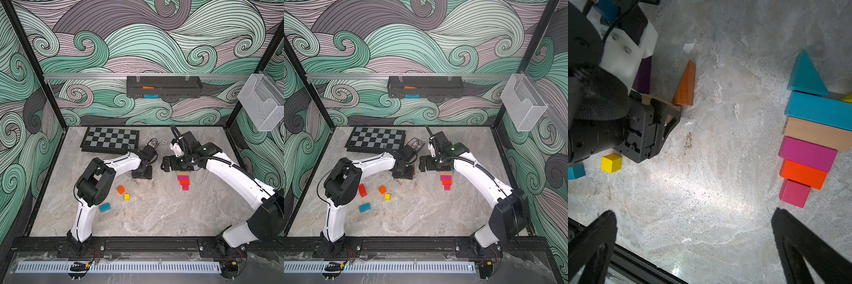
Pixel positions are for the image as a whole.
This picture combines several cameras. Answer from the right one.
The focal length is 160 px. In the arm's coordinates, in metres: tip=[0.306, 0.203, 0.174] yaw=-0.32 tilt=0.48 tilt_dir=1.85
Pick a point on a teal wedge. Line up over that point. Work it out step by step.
Teal wedge: at (805, 73)
Going straight down, the gripper lands at: (722, 167)
Offset right in the image ≈ 0.099 m
Offset up in the image ≈ 0.120 m
Image right, in the arm's axes = (cos(yaw), sin(yaw)) = (cos(-0.32), sin(-0.32)) = (0.949, -0.315)
Image up, in the arm's axes = (-sin(yaw), cos(yaw)) = (0.315, 0.949)
Move = offset right × image right + offset up × image up = 0.099 × (0.949, -0.315) + 0.120 × (0.315, 0.949) = (0.132, 0.083) m
Goal = tip + move = (0.306, 0.203) + (0.132, 0.083) = (0.438, 0.286) m
Length of the move = √(0.132² + 0.083²) = 0.156 m
Already lined up (within 0.02 m)? 0.156 ≥ 0.02, so no
